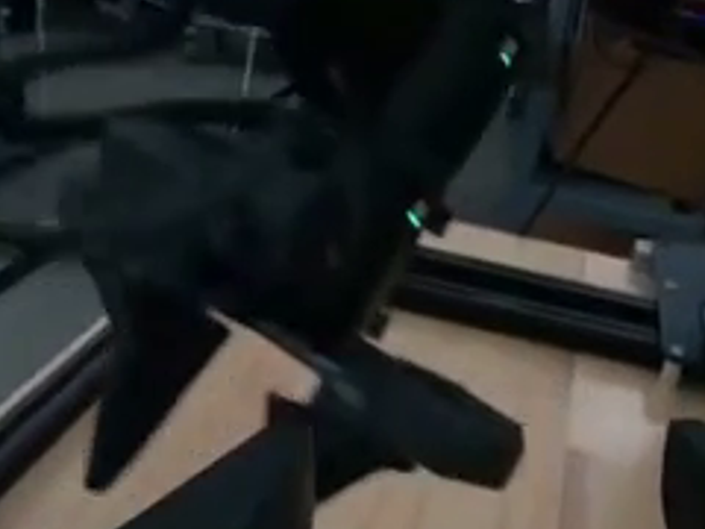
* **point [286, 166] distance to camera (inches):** 10.5
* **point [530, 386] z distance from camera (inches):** 22.9
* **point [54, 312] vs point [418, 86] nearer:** point [418, 86]
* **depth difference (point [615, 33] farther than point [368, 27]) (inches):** 87.8
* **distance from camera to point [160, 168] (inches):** 10.2
